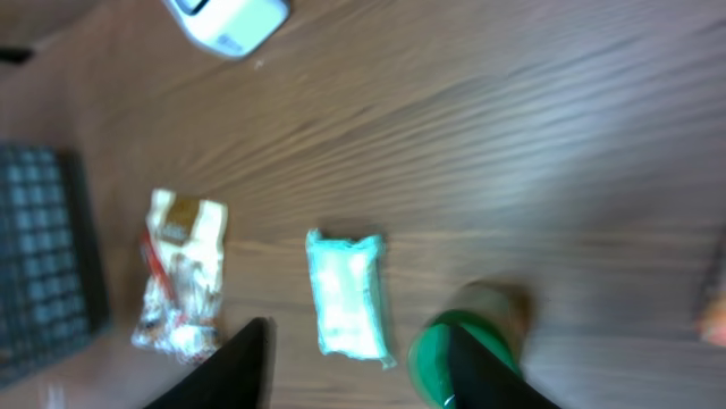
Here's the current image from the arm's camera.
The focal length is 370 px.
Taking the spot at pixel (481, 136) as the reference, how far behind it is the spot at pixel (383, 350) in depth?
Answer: about 5.8 cm
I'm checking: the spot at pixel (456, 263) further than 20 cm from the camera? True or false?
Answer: true
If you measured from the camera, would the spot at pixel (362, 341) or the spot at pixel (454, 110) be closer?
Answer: the spot at pixel (454, 110)
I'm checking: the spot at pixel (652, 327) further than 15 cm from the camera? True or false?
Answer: true
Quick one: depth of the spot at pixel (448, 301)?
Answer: about 31.6 cm
